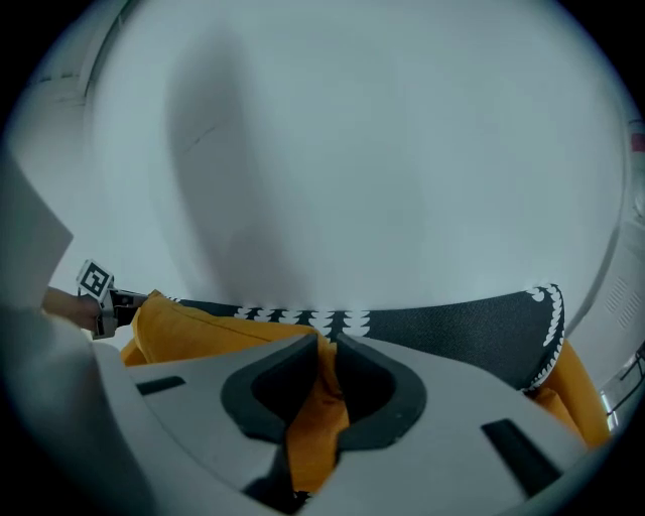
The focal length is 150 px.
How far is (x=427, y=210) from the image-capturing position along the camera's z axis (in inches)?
6.71

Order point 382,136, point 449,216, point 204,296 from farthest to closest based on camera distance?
point 204,296
point 449,216
point 382,136

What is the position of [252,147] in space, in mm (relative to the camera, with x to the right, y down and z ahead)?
(-104, -161, 177)

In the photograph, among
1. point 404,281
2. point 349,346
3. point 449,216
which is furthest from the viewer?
point 404,281

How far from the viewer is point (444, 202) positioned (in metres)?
0.159

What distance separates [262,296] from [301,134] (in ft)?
0.989

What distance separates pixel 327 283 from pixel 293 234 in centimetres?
10.0

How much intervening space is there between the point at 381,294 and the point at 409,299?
0.171 ft

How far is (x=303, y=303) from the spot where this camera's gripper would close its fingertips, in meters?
0.190

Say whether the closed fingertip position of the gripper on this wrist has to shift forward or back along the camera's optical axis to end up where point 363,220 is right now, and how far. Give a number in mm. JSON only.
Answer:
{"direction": "forward", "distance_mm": 90}

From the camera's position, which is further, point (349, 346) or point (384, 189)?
point (384, 189)

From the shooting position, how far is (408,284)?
225 millimetres

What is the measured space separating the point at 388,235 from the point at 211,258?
1.176ft

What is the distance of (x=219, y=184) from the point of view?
0.698 ft

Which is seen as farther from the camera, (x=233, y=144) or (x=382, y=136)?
(x=233, y=144)

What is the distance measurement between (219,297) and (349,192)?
0.405m

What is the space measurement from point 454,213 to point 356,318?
0.224 meters

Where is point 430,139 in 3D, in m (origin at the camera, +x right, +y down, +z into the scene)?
(0.128, -0.143, 0.130)

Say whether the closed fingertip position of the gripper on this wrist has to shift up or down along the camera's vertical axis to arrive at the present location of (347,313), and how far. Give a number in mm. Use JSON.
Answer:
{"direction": "down", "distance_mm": 47}

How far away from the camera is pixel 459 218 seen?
162 mm

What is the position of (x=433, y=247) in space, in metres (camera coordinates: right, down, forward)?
(0.158, -0.017, 0.190)

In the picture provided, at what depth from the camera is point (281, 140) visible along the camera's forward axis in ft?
0.549

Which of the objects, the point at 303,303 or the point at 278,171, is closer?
the point at 278,171

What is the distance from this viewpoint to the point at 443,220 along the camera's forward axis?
170mm

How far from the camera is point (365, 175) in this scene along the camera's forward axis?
171 mm

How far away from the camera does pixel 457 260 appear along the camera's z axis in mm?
188

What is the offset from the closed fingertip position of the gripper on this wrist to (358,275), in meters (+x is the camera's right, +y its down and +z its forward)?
(0.062, -0.026, 0.131)
